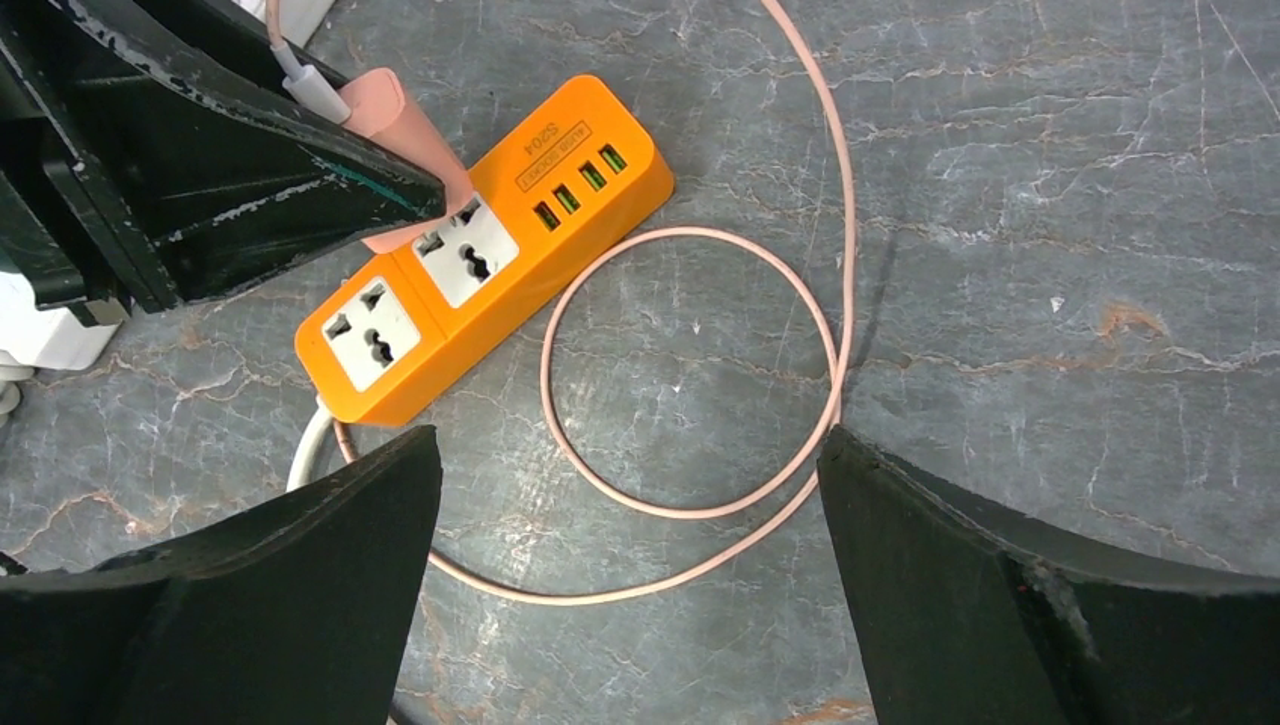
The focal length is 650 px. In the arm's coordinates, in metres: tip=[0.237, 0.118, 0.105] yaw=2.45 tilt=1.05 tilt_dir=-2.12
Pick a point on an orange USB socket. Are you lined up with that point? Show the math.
Orange USB socket: at (571, 180)
Where the gripper would land, going straight down: (697, 446)
Offset right in the picture ≈ -0.039 m
Offset up in the picture ≈ 0.095 m
Picture right, in the arm's axes = (cos(yaw), sin(yaw)) = (cos(2.45), sin(2.45)) = (-0.770, 0.638)
Picture up, in the arm's axes = (-sin(yaw), cos(yaw)) = (-0.638, -0.770)
Move = offset right × picture right + offset up × picture up = -0.039 × (-0.770, 0.638) + 0.095 × (-0.638, -0.770) = (-0.031, -0.098) m
Target = tip + move = (0.237, 0.118) + (-0.031, -0.098) = (0.206, 0.020) m
Length of the move = √((-0.031)² + (-0.098)²) = 0.103 m
Lined up (within 0.02 m)? 0.103 ≥ 0.02, so no
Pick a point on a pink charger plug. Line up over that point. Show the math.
Pink charger plug: at (388, 120)
Where the gripper would land, going straight down: (697, 446)
Offset right in the picture ≈ -0.073 m
Offset up in the picture ≈ 0.091 m
Picture right, in the arm's axes = (cos(yaw), sin(yaw)) = (cos(2.45), sin(2.45)) = (-0.770, 0.638)
Picture up, in the arm's axes = (-sin(yaw), cos(yaw)) = (-0.638, -0.770)
Move = offset right × picture right + offset up × picture up = -0.073 × (-0.770, 0.638) + 0.091 × (-0.638, -0.770) = (-0.002, -0.117) m
Target = tip + move = (0.237, 0.118) + (-0.002, -0.117) = (0.235, 0.001) m
Length of the move = √((-0.002)² + (-0.117)²) = 0.117 m
Already lined up (within 0.02 m)? 0.117 ≥ 0.02, so no
